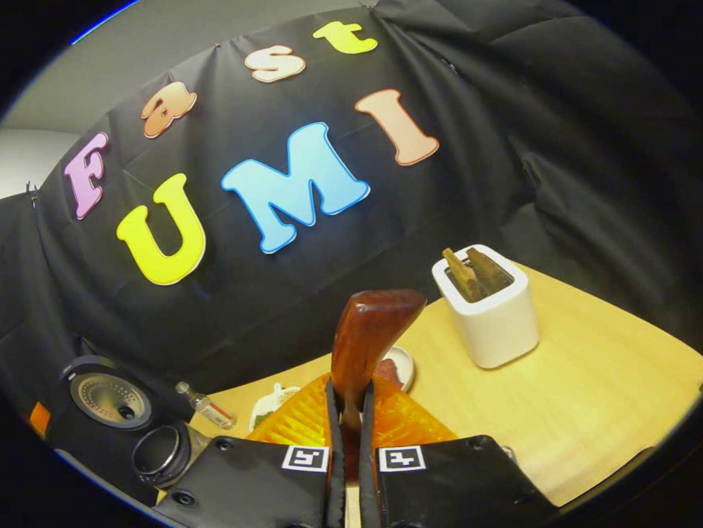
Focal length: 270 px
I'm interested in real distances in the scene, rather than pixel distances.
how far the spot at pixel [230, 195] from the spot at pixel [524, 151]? approximately 958 mm
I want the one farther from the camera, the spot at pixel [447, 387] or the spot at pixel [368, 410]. the spot at pixel [447, 387]
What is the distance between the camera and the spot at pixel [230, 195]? approximately 715 mm
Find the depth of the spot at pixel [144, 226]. approximately 661 mm
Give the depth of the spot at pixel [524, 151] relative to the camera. approximately 652 mm
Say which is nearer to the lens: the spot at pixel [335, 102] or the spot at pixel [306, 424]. the spot at pixel [306, 424]
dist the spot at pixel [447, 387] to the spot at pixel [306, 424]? approximately 411 mm
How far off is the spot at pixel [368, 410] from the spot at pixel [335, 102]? approximately 910 mm
